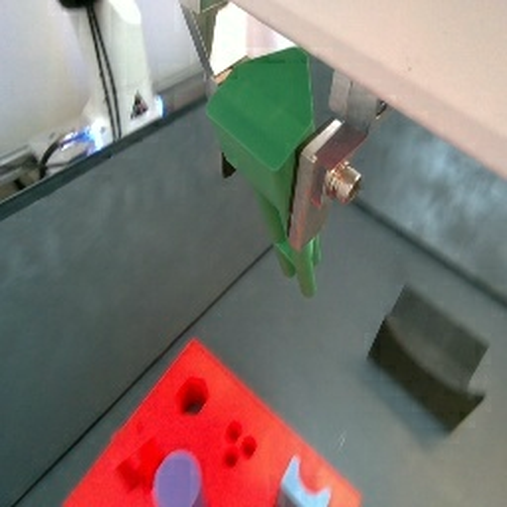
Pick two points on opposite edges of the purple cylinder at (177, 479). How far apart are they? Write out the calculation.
True span ≈ 3.2 cm
Opposite edges: (155, 479), (201, 479)
Span in pixels = 201 - 155 = 46 px
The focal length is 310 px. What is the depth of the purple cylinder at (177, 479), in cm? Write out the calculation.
Depth = focal length × true span / span in pixels = 310 × 3.2 / 46 = 21.6 cm
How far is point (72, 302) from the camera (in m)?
0.374
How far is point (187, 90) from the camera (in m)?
0.935
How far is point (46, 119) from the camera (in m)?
0.792
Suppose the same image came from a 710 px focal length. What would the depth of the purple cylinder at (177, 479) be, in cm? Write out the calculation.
Depth = focal length × true span / span in pixels = 710 × 3.2 / 46 = 49.4 cm
